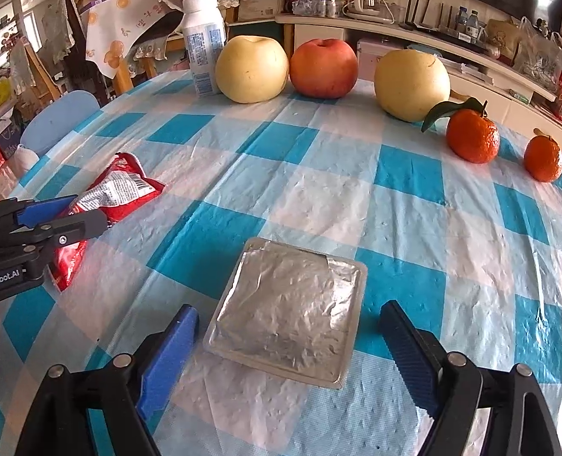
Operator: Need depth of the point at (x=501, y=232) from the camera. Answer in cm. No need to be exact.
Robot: About 14 centimetres from the camera.
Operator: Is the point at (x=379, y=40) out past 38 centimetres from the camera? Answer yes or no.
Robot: Yes.
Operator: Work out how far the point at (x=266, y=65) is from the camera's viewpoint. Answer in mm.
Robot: That's 221 millimetres.
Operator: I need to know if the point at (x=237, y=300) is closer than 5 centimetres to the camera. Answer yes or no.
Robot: No.
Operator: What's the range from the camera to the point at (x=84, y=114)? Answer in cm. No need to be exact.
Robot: Maybe 52 centimetres.
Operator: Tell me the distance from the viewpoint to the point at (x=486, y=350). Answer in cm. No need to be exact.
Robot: Depth: 9 centimetres.
